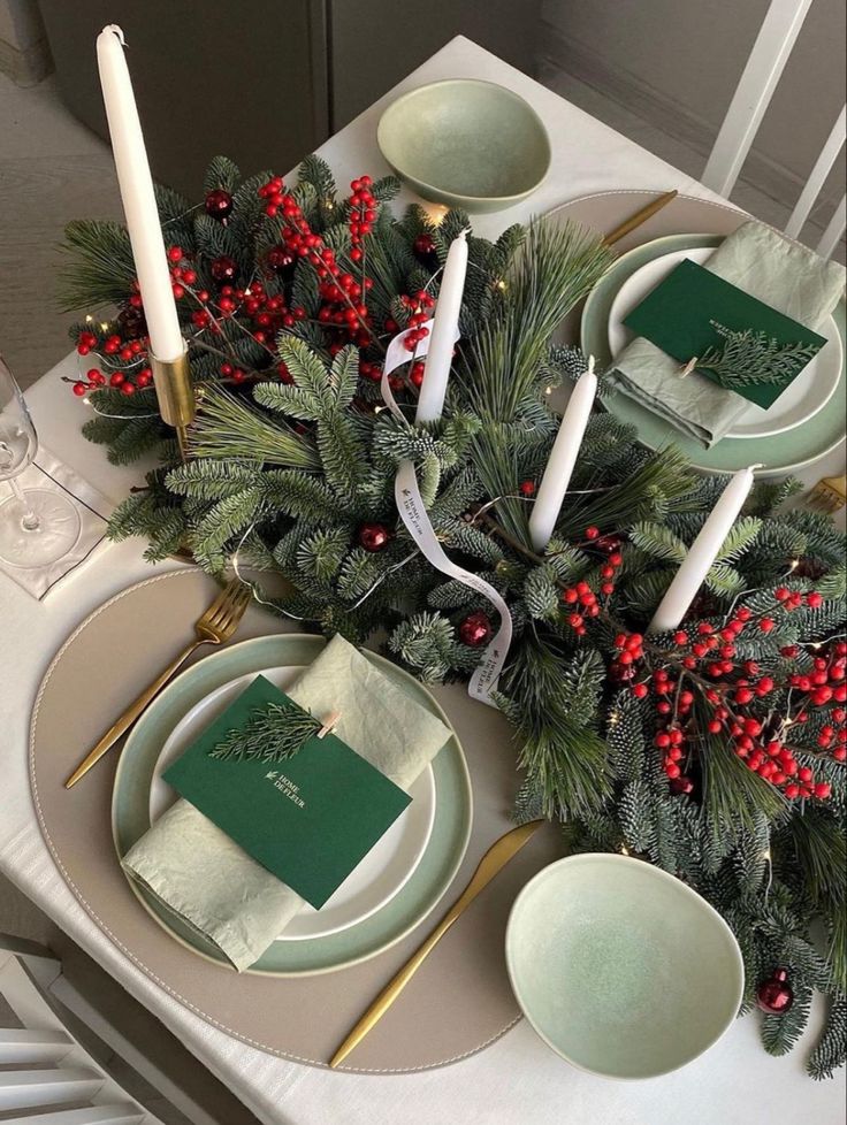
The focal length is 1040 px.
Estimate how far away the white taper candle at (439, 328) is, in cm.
71.7
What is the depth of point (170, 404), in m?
0.716
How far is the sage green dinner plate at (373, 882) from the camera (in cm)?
76.6
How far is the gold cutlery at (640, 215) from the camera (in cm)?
107.3
